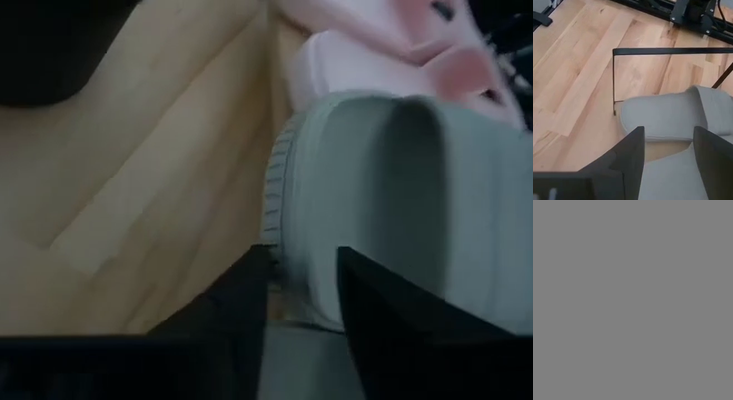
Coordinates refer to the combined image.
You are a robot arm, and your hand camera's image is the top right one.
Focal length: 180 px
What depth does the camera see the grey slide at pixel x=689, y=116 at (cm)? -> Estimated at 30.8 cm.
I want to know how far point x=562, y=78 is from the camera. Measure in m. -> It's about 0.410 m away.
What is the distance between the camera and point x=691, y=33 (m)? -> 0.519 m.
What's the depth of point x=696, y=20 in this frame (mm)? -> The depth is 505 mm.
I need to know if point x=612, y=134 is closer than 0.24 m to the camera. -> No
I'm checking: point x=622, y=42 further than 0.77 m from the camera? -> No
